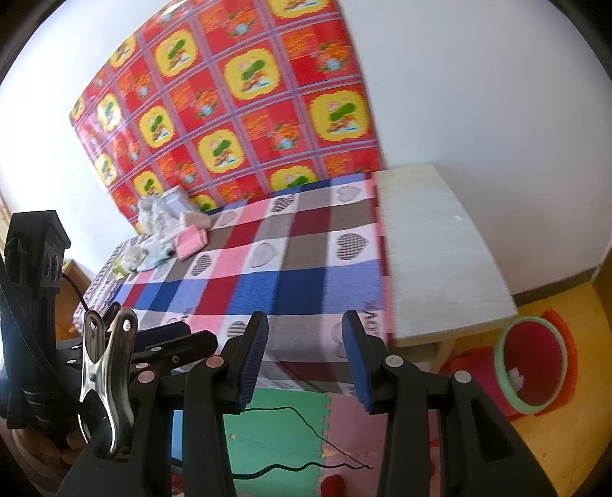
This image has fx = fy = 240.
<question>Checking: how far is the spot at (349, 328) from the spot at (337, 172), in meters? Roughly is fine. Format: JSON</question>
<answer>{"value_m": 0.48}</answer>
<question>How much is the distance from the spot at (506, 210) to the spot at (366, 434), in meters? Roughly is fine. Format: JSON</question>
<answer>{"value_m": 0.90}</answer>
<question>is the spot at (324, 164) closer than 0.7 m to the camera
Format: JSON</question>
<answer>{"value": true}</answer>
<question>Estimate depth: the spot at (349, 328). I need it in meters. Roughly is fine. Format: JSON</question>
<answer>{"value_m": 0.11}</answer>
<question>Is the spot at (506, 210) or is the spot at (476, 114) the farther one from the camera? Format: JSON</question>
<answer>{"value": "spot at (506, 210)"}</answer>
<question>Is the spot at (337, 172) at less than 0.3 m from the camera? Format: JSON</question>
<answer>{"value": false}</answer>
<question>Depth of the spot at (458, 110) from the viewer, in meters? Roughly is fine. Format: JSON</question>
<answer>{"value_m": 0.35}</answer>
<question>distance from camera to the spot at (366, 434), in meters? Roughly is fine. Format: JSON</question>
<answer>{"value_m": 0.69}</answer>
